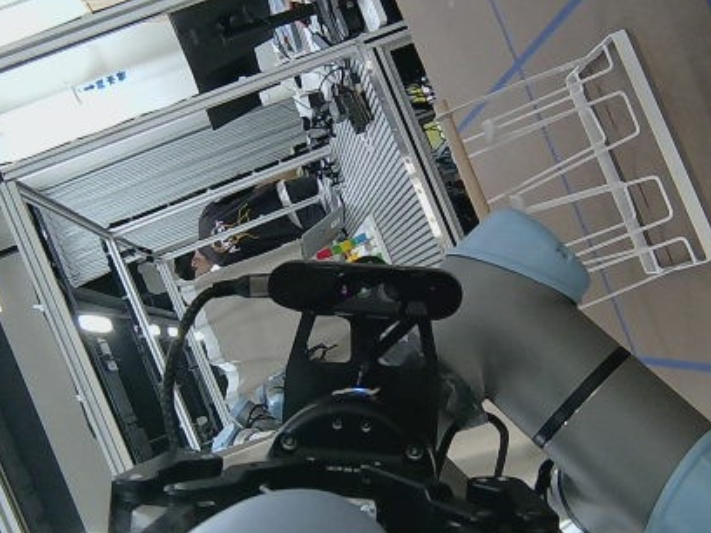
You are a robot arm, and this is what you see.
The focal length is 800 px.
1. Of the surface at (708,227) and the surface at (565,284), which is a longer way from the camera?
The surface at (708,227).
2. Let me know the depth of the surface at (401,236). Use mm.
2417 mm.
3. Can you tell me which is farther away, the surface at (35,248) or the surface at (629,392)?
The surface at (35,248).
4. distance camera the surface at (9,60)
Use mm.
1314 mm.
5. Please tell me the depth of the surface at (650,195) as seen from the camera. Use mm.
807 mm.
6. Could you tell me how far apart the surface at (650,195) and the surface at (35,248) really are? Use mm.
1560 mm.
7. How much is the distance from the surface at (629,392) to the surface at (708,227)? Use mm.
360 mm.
